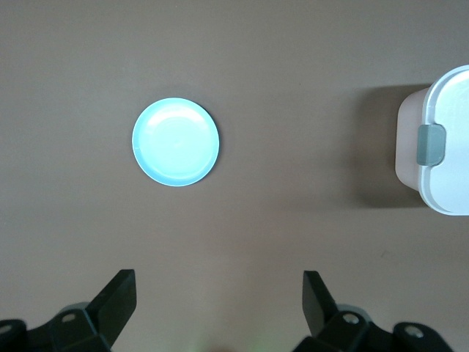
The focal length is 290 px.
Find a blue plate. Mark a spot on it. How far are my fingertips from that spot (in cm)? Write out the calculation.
Where the fingertips would meet: at (218, 286), depth ~ 16.4 cm
Blue plate: at (174, 136), depth ~ 60.2 cm
Forward = object depth - fingertip depth = 60.2 - 16.4 = 43.8 cm
Right of the fingertips ~ -12.1 cm
Down from the fingertips ~ -15.4 cm
Total distance = sqrt(forward**2 + right**2 + down**2) = sqrt(43.8**2 + (-12.1)**2 + (-15.4)**2) = 48.0 cm
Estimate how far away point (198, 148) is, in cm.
60.6
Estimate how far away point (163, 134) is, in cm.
60.2
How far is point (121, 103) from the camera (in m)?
0.601
